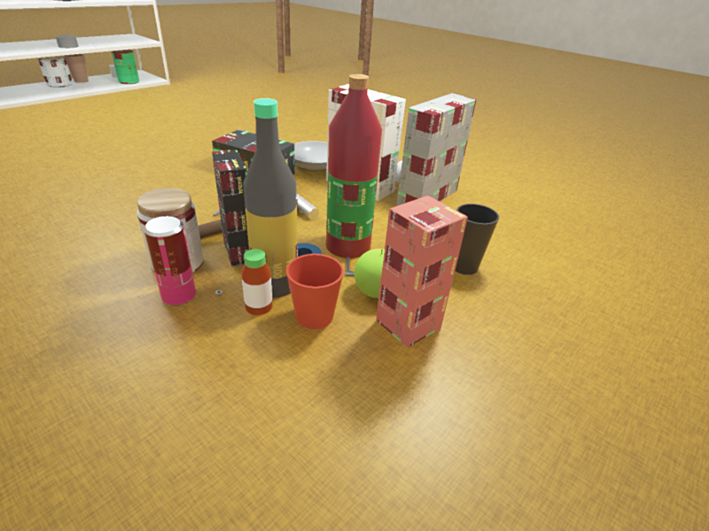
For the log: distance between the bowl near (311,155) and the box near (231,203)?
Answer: 0.535 m
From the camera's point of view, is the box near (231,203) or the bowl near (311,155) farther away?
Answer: the bowl
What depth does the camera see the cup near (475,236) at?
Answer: 0.747 m
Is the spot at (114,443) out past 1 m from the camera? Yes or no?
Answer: no
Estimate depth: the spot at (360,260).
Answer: 0.711 m
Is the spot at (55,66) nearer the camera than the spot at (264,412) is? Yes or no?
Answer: no
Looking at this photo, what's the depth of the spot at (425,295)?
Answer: 0.602 m
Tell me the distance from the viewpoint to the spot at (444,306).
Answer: 0.655 m
